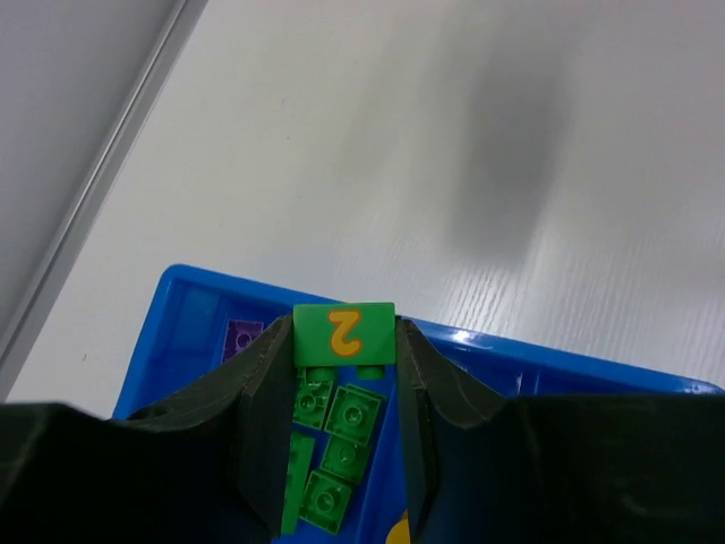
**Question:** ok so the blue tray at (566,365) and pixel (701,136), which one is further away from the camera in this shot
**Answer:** pixel (701,136)

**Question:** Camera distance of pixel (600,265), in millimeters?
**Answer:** 328 mm

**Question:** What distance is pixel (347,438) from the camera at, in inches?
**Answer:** 11.9 in

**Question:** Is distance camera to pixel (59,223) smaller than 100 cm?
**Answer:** yes

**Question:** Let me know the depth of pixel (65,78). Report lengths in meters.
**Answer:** 0.426 m

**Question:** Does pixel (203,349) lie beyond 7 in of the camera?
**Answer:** yes

